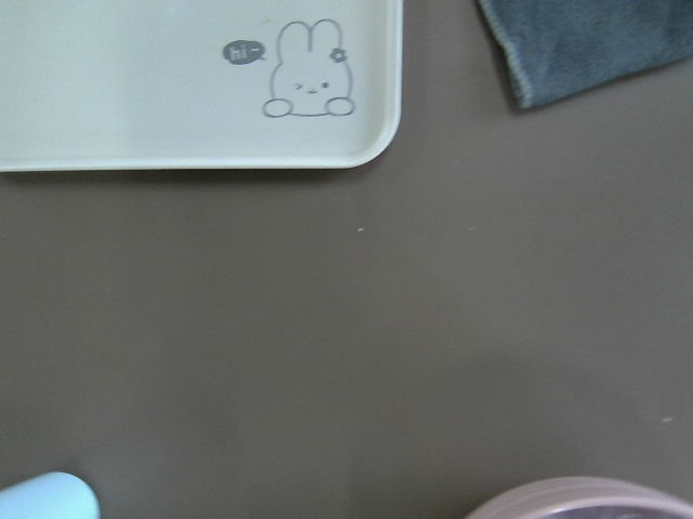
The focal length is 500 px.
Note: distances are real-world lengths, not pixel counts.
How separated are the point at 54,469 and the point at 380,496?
0.744 ft

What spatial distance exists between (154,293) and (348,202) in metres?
0.15

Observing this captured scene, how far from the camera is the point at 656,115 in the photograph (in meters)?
0.31

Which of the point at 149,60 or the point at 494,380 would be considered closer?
the point at 494,380

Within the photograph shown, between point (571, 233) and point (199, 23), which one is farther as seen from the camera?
point (199, 23)

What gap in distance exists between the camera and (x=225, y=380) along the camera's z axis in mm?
336

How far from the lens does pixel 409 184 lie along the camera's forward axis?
0.33 m

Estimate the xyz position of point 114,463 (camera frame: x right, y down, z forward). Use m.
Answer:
(-0.161, 0.141, 0.343)

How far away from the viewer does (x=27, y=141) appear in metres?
0.35

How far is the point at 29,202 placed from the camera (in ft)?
1.15

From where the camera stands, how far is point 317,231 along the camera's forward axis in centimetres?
33.1

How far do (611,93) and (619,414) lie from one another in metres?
0.20

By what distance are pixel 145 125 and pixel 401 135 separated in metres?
0.17

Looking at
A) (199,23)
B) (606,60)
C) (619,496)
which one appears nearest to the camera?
(619,496)

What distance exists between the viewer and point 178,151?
33.8cm

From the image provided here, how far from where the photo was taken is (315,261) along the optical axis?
331 millimetres

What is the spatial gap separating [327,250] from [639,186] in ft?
0.65

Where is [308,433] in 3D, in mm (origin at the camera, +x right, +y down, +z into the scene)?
(-26, 116, 331)

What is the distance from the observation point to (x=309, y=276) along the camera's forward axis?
33.1 cm

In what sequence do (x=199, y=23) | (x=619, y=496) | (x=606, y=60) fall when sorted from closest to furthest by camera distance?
1. (x=619, y=496)
2. (x=606, y=60)
3. (x=199, y=23)

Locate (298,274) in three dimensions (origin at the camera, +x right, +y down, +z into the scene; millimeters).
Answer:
(-33, 11, 332)

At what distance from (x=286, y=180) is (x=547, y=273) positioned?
0.18 metres

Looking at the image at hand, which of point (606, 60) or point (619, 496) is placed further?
point (606, 60)
